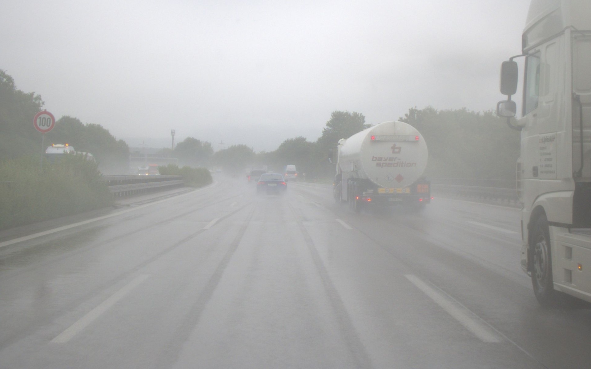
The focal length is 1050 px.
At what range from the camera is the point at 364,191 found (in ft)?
118

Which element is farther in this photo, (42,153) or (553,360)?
(42,153)

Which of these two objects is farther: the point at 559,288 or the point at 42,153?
the point at 42,153

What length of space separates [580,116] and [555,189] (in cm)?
152

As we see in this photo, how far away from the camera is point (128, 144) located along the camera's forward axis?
36.2 metres

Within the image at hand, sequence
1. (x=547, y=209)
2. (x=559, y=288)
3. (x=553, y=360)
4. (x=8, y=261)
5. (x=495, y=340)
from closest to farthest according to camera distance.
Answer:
1. (x=553, y=360)
2. (x=495, y=340)
3. (x=559, y=288)
4. (x=547, y=209)
5. (x=8, y=261)

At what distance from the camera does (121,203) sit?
36242 millimetres

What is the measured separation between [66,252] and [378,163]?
1105 centimetres

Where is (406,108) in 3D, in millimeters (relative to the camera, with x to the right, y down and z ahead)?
(3857, -2464, 35933)

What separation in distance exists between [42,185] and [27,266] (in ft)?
22.9

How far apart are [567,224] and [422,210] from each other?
2488cm

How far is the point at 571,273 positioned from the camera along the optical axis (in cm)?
1073

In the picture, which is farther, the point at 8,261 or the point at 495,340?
the point at 8,261

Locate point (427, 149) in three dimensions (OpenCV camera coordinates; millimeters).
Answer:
(4552, -1040, 35882)

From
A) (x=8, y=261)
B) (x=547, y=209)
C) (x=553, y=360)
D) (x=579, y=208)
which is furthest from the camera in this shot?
(x=8, y=261)

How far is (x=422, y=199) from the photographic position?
118ft

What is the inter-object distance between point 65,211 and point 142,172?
5.48 meters

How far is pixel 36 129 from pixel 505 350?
28688mm

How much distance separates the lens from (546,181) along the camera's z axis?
11862 millimetres

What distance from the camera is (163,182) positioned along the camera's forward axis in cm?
3647

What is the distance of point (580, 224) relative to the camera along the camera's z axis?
1026cm

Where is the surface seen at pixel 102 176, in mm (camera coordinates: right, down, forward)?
(-7302, -172, 40379)

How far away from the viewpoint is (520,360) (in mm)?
8496
